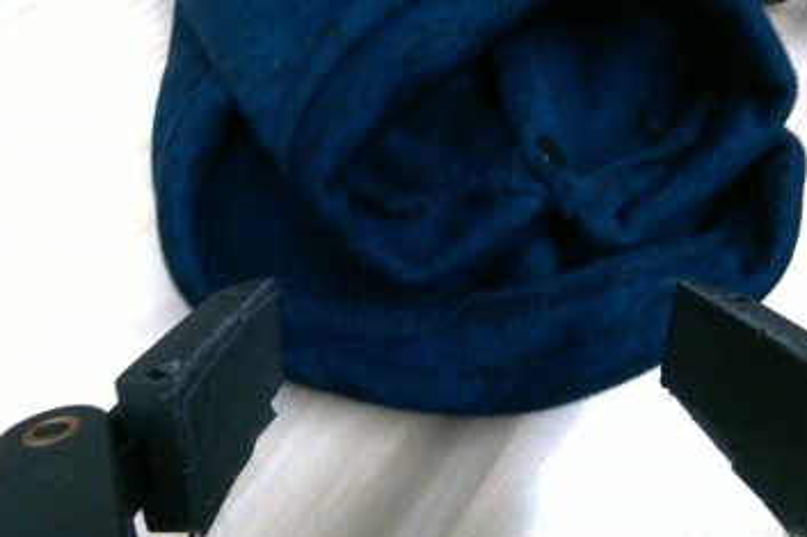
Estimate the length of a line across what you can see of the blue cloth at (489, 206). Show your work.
True size ~ 18.9 cm
Endpoints: (158, 206), (798, 206)
Size in the image = 798 - 158 = 640 px
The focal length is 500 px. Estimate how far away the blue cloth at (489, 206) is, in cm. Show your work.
Distance from the camera = focal length * true size / size in the image = 500 * 18.9 / 640 = 14.8 cm
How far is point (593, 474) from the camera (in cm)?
14.5
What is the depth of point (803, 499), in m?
0.07
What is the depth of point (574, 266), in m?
0.15
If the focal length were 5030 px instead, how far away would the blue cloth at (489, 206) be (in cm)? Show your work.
Distance from the camera = focal length * true size / size in the image = 5030 * 18.9 / 640 = 148.5 cm
